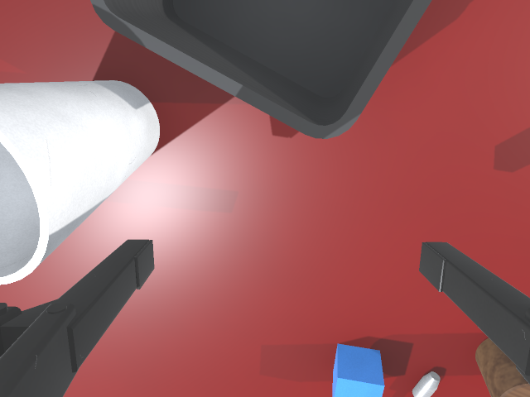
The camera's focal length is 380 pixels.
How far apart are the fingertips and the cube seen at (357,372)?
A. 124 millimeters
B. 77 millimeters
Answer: A
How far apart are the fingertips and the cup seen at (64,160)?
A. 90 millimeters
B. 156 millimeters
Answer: A
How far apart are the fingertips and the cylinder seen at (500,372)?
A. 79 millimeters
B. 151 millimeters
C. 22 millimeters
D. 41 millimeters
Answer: B
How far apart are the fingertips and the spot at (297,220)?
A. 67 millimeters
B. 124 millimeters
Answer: A
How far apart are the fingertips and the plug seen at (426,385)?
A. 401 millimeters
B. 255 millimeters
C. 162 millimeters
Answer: C
